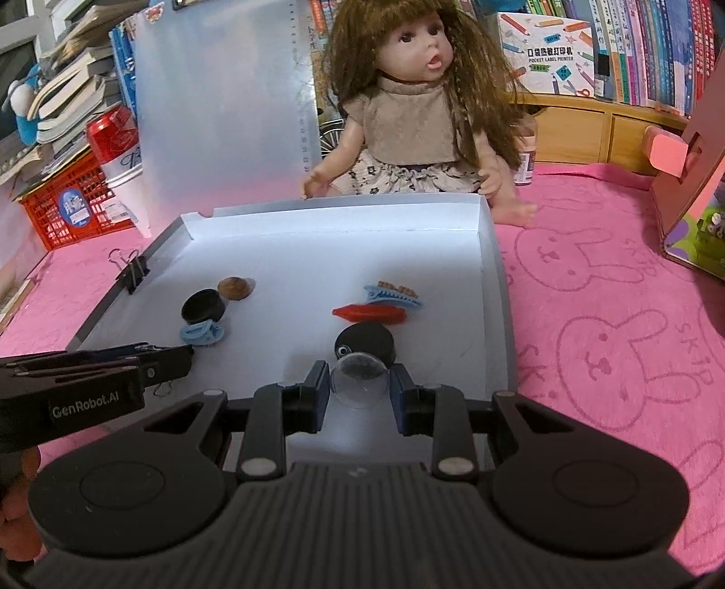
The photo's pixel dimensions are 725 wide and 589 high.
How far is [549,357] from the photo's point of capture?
16.9 cm

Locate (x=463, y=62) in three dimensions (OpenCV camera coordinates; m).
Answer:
(0.090, -0.194, 0.232)

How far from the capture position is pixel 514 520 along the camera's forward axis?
0.130 feet

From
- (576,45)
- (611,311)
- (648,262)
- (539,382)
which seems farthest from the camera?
(576,45)

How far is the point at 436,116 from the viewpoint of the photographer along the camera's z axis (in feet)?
0.86

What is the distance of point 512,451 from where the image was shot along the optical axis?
63 millimetres

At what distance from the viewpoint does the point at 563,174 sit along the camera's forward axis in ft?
1.06

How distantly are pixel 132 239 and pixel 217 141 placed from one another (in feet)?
0.66

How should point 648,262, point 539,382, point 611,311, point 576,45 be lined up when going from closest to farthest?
point 539,382, point 611,311, point 648,262, point 576,45

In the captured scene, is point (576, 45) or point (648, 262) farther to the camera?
point (576, 45)

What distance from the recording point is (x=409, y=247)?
25.4cm

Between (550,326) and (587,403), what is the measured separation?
0.06 metres

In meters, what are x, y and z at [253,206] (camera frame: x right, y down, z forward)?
(-0.098, -0.076, 0.296)

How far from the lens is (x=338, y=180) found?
0.32 metres

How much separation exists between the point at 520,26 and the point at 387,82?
0.18 m

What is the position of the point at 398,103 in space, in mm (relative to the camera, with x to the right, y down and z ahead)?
(35, -163, 265)

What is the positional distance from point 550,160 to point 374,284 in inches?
10.96

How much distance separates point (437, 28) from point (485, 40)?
2.06 inches

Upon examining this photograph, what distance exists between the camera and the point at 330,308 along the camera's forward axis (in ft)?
0.73

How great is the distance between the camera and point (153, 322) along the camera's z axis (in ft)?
0.79

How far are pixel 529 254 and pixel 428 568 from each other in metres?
0.24

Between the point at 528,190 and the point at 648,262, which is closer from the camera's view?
the point at 648,262

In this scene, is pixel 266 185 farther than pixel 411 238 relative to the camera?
Yes
